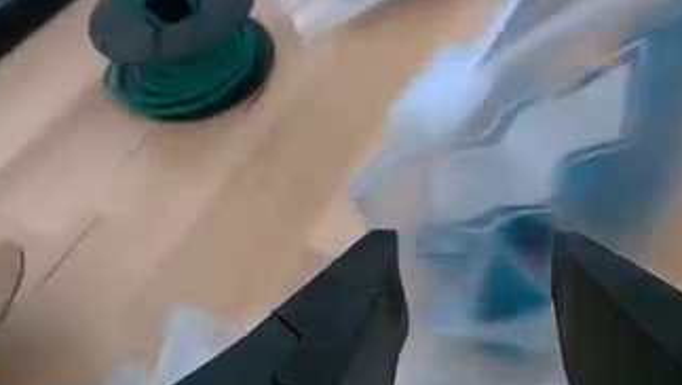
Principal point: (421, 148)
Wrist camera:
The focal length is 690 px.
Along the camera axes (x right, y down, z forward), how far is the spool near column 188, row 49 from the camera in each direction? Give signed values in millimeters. (-89, -38, 262)
